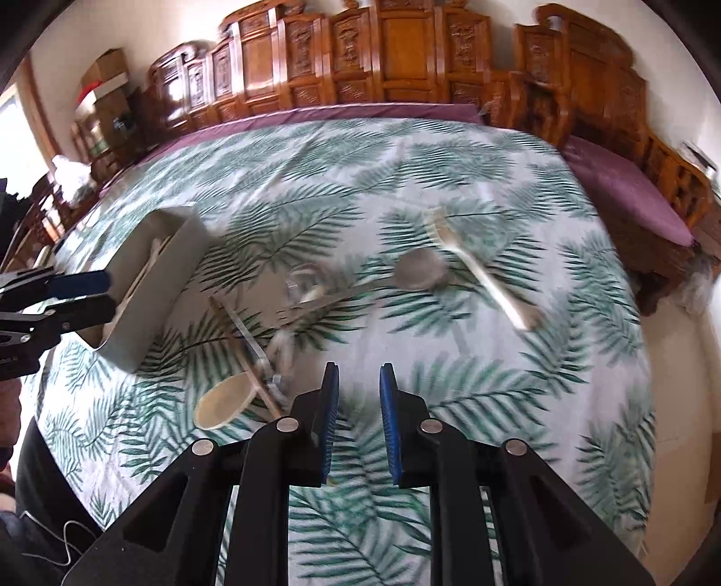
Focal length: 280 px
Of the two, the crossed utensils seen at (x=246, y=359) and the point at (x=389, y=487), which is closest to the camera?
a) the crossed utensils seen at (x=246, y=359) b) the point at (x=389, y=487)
b
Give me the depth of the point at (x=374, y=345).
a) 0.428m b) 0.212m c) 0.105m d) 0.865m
b
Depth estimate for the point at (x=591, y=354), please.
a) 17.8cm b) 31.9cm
a
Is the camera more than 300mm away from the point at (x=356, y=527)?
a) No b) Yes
a
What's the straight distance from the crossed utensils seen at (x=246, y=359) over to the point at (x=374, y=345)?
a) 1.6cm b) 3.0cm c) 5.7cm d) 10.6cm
d
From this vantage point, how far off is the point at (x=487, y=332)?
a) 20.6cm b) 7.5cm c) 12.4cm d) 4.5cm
a
